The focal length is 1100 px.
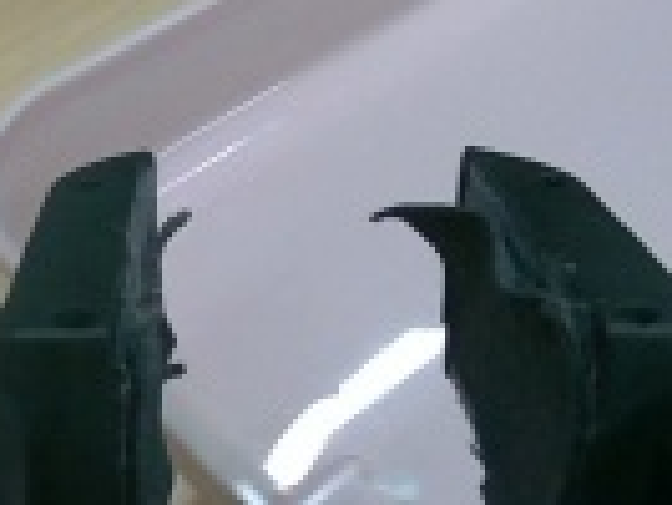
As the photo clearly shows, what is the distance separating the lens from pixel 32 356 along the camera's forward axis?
78 millimetres

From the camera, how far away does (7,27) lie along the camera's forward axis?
0.316 metres

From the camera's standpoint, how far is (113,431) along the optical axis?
0.078m

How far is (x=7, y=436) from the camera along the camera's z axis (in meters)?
0.070

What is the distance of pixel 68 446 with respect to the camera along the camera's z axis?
78 mm

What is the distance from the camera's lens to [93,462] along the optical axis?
0.078 m

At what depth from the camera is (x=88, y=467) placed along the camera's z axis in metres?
0.078
